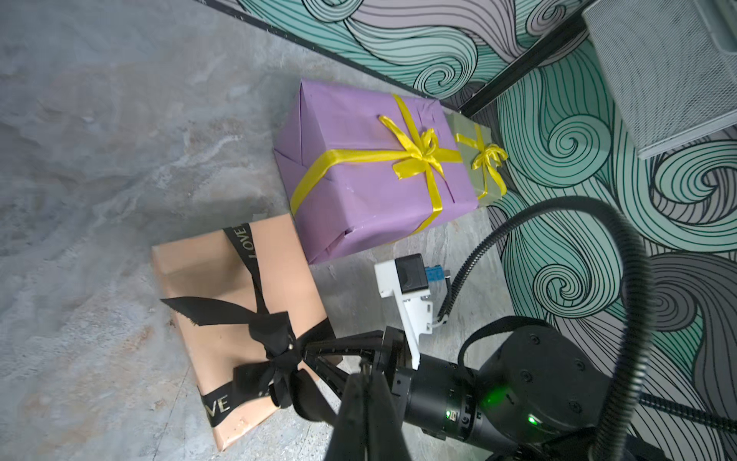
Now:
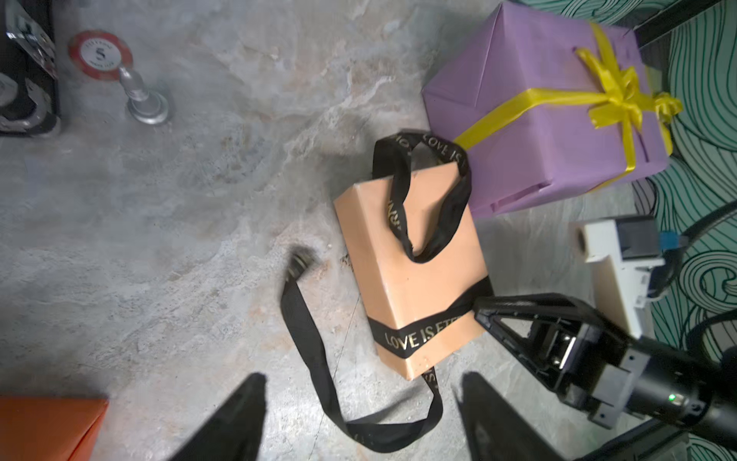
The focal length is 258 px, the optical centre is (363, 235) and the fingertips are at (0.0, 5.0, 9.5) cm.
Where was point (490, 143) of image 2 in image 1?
[312, 196]
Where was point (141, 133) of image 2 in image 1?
out of view
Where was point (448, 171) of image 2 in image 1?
[280, 223]
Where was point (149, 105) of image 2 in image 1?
out of view
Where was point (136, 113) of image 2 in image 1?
out of view
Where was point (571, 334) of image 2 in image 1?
[370, 363]
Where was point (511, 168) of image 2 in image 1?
[328, 218]
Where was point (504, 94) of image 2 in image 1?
[314, 154]
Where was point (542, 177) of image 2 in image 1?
[346, 225]
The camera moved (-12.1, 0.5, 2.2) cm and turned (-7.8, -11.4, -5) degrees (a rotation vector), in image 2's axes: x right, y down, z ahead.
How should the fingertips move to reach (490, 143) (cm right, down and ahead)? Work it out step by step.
In image 1: (312, 196)
Lens distortion: small
Without the rotation = (312, 196) rotated by (7.8, 11.4, 5) degrees = (368, 158)
Shift in x = 368 - 490 = -122 px
Pixels from centre = 368 - 363 = 5 px
Depth = (focal length * move right - pixels from centre * move ahead) / shift = (258 * (-12.1) - 5 * 2.2) / (-122) = (-3121.8 - 11) / (-122) = -3132.8 / (-122) = 25.7 cm
Right of the camera: about 12.7 cm
Down from the camera: about -8.6 cm
Offset = (right, down, depth) - fingertips = (12.7, -8.6, 25.7) - (0.0, 5.0, 9.5) = (12.7, -13.6, 16.2) cm
Would the fingertips close on that exact spot? no
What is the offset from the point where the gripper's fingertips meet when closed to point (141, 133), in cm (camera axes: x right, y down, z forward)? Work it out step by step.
In image 1: out of view, so can't triangulate
Depth: about 22.1 cm
Right of the camera: about -19.0 cm
Down from the camera: about -8.2 cm
Offset = (right, down, depth) - fingertips = (-19.0, -8.2, 22.1) - (0.0, 5.0, 9.5) = (-19.0, -13.2, 12.6) cm
Would the fingertips close on that exact spot? no
